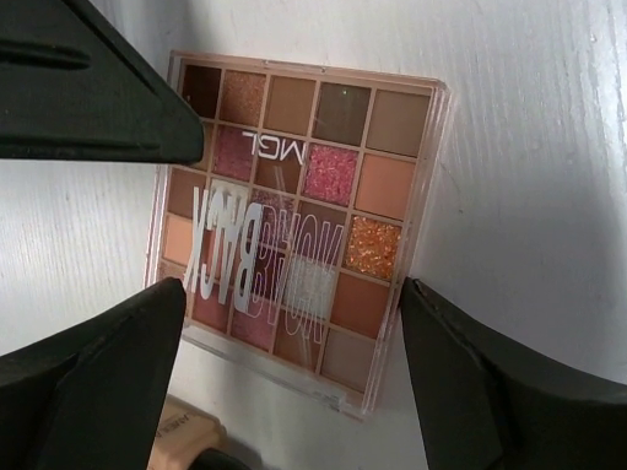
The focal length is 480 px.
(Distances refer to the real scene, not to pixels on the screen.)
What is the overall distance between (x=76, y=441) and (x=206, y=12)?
0.494 ft

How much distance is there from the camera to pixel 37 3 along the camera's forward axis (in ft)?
0.353

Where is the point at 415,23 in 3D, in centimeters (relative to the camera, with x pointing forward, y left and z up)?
(14.1, -3.0, 6.2)

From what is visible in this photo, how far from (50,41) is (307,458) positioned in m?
0.153

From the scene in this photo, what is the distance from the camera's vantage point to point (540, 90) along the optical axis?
127mm

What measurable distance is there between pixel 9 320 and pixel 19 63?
0.659 feet

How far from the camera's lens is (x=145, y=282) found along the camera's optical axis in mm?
203

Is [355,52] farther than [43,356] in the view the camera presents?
Yes

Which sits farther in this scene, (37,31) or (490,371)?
(37,31)

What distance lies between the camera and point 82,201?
8.69 inches

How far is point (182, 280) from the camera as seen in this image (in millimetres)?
187

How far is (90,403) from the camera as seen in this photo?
88 mm

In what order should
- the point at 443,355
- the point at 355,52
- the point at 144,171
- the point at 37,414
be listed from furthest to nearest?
1. the point at 144,171
2. the point at 355,52
3. the point at 443,355
4. the point at 37,414

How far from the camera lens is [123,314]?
110 mm

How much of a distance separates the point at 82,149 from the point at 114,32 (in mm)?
29

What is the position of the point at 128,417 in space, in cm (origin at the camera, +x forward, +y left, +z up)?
(10.6, 4.1, -4.1)

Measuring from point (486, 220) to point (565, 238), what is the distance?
21 millimetres

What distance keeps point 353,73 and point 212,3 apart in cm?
6.6

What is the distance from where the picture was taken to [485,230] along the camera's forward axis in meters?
0.137

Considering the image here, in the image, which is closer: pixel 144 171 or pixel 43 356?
pixel 43 356

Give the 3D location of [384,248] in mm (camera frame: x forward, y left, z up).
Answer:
(150, -22, -4)

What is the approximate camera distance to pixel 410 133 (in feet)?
0.468

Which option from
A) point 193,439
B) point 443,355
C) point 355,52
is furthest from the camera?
point 193,439
